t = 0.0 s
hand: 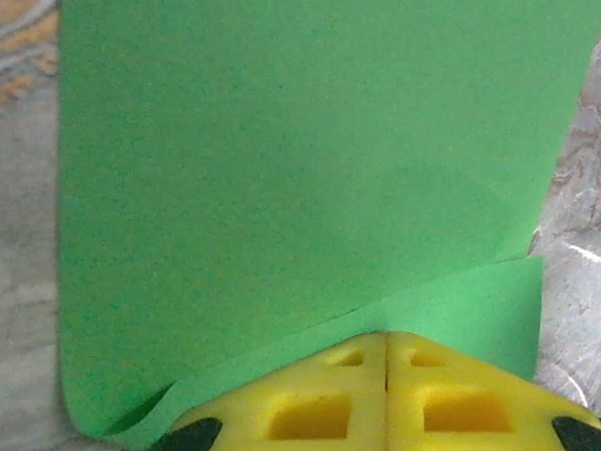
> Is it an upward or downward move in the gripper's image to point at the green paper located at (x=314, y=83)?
Up.
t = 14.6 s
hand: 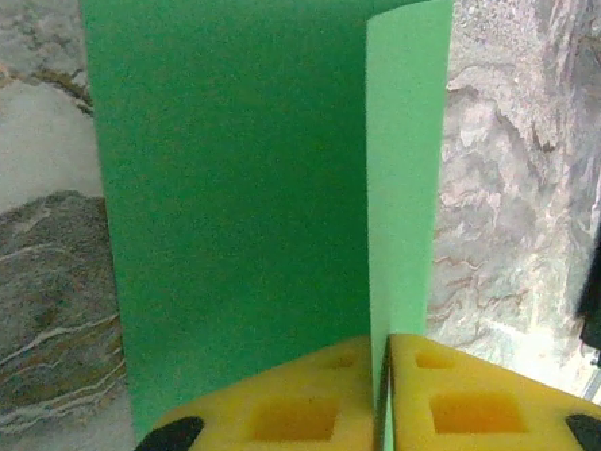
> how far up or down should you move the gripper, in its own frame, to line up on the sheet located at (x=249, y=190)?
Up: 0.034 metres.
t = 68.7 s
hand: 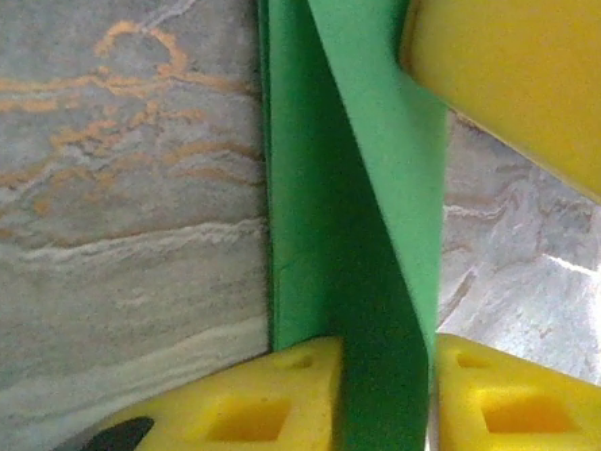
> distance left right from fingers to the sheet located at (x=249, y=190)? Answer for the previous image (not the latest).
Left: 0.020 metres.
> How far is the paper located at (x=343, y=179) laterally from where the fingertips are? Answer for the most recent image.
Left: 0.006 metres.
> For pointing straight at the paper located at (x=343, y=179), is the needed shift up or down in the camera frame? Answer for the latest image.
Up.
